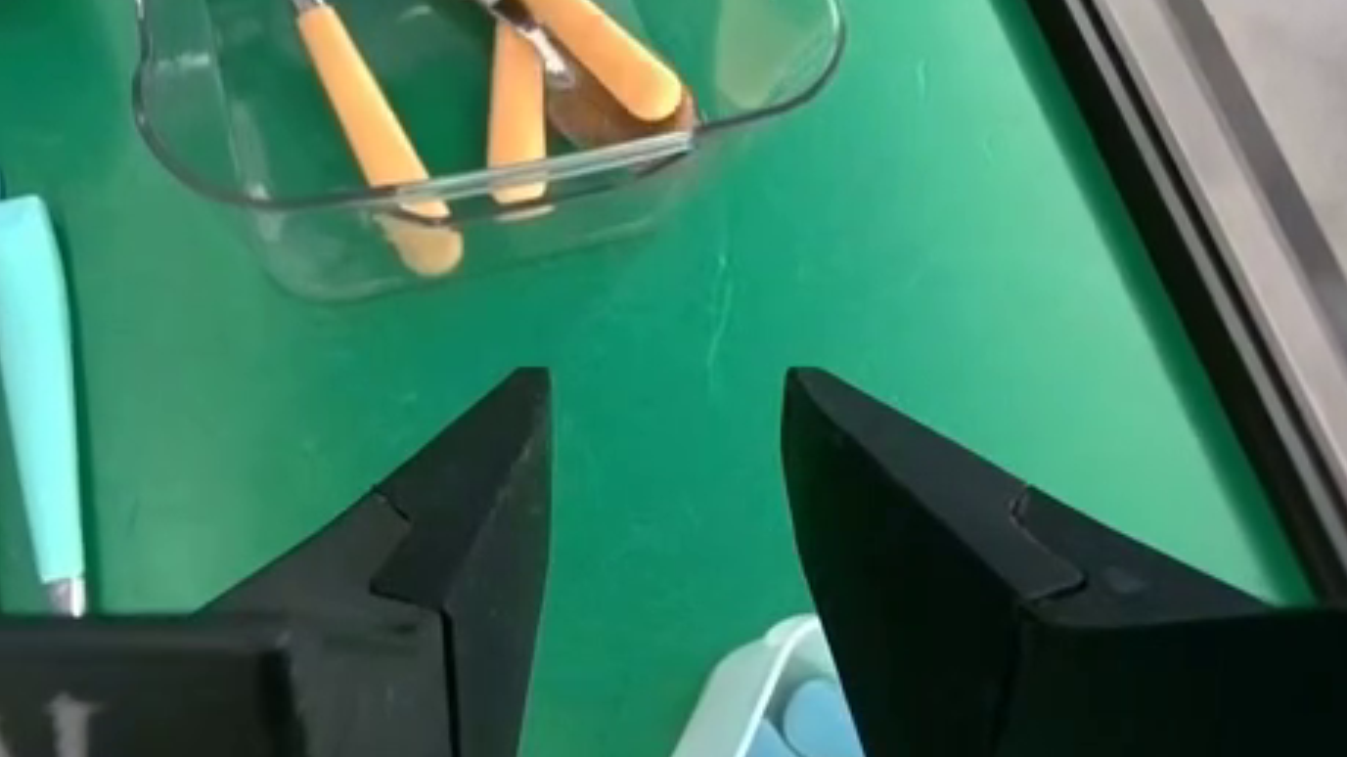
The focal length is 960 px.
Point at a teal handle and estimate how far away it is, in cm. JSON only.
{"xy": [13, 221], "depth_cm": 27.5}
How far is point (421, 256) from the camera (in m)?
0.31
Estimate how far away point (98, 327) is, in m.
0.28
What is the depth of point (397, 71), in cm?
32.9
